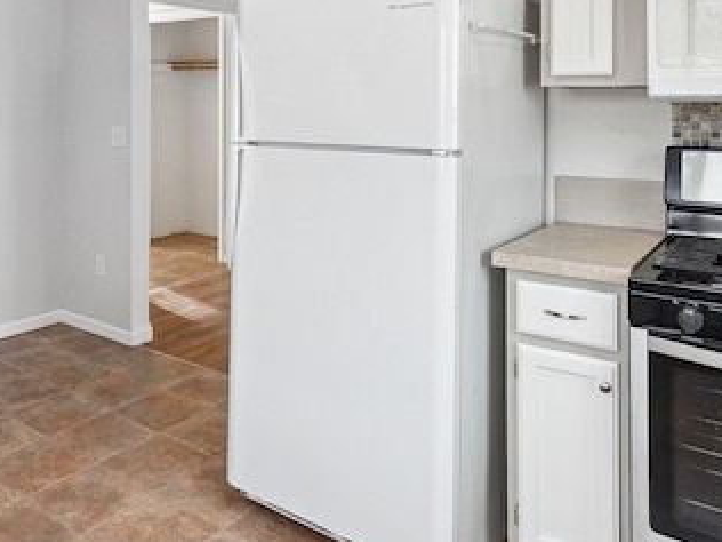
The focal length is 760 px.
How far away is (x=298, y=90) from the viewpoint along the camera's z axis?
2.23m

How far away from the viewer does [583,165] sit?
2.67 m

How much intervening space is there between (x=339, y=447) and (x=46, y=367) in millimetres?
2157

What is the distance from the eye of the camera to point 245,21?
2301 mm

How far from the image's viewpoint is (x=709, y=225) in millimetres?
2359

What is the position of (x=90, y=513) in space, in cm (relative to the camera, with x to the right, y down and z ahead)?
(-91, 81, 250)

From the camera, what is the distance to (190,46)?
25.1ft

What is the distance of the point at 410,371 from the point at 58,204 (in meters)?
3.05

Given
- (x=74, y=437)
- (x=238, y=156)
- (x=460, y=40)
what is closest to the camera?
(x=460, y=40)

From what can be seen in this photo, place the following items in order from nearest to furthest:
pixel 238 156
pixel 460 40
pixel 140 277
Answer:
pixel 460 40 → pixel 238 156 → pixel 140 277

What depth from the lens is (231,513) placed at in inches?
101

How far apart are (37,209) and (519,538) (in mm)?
3249

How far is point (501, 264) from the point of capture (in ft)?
7.15

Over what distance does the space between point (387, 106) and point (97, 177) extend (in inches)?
105

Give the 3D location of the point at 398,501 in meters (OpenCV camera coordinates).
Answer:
(0.09, 0.63, 2.20)

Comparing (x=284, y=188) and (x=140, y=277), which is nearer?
(x=284, y=188)

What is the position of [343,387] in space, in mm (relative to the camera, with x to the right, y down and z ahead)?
(-60, 333, 2258)

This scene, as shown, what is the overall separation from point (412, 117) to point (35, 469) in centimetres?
191

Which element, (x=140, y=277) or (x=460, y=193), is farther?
(x=140, y=277)

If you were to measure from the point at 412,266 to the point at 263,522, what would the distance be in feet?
3.45

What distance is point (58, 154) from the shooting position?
433 centimetres

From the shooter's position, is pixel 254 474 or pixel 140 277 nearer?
pixel 254 474

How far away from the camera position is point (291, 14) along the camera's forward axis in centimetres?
220
